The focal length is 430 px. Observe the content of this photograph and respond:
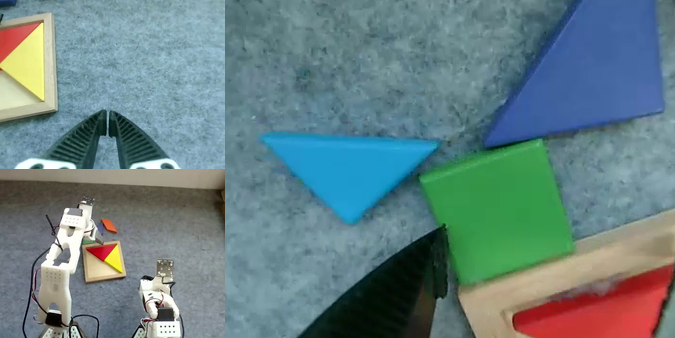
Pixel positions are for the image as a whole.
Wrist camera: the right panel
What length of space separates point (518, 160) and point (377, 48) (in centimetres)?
4.9

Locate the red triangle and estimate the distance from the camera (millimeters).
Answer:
(604, 326), 128 millimeters

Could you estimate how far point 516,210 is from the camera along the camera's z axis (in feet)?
0.40

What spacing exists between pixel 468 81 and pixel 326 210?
0.06 metres

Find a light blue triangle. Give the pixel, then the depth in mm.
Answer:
(351, 169), 119 mm

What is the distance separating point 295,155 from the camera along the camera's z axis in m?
0.12

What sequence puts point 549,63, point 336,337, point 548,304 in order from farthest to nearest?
point 548,304
point 549,63
point 336,337

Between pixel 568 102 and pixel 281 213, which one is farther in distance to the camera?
pixel 281 213

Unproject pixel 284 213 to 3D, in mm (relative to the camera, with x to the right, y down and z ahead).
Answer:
(-51, 13, 135)

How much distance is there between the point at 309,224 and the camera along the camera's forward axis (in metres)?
0.14

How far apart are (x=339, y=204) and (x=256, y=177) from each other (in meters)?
0.03

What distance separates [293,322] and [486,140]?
0.09m

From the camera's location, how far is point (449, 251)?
0.13 metres

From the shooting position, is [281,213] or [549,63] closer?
[549,63]

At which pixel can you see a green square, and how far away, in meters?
(494, 210), 0.121 meters

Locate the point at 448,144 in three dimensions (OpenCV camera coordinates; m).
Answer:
(-0.001, -0.007, 0.126)

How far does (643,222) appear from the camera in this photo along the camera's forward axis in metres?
0.13

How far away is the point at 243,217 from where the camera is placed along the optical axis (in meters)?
0.14

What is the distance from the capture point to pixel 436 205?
0.12 m

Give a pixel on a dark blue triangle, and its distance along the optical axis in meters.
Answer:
(594,63), 0.109 meters

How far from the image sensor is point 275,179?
0.433ft
